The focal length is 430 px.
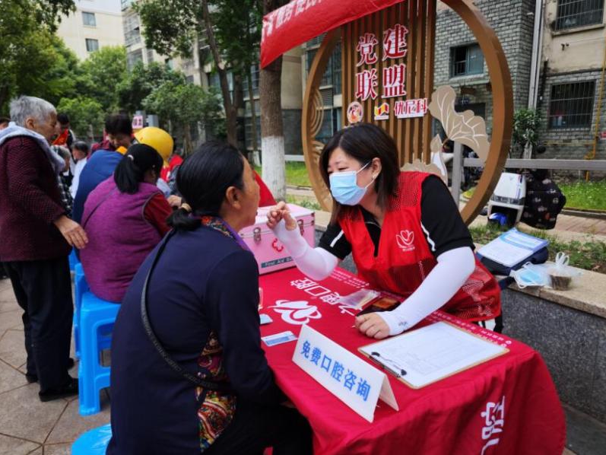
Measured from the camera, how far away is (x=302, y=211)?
2.59 meters

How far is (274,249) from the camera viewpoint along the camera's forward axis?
7.70 feet

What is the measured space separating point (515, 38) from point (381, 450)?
36.6 ft

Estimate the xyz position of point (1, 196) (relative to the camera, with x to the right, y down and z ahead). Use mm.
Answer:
(-1604, -164, 2306)

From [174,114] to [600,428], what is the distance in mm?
17233

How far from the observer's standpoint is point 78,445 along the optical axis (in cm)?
161

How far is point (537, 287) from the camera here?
2.29 m

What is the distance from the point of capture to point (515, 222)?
359 cm

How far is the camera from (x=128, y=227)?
2266 mm

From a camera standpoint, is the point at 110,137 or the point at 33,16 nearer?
the point at 110,137

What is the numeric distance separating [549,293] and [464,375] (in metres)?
1.33

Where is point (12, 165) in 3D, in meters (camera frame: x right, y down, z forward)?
(-1.49, -0.32, 2.22)

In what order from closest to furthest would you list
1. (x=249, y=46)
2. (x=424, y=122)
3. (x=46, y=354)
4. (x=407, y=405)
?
(x=407, y=405)
(x=46, y=354)
(x=424, y=122)
(x=249, y=46)

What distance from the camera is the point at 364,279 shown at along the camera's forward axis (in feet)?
6.81

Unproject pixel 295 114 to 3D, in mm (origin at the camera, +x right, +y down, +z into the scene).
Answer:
(-313, -4651, 17813)

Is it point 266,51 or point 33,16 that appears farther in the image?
point 33,16

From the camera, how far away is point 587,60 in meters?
9.51

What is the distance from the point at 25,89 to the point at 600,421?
15.3 m

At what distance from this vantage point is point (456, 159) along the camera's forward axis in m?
3.33

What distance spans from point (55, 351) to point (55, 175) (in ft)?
3.31

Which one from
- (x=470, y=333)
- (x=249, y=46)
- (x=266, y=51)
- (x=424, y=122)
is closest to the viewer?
(x=470, y=333)

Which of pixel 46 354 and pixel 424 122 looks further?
pixel 424 122

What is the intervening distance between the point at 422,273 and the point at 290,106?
16640mm
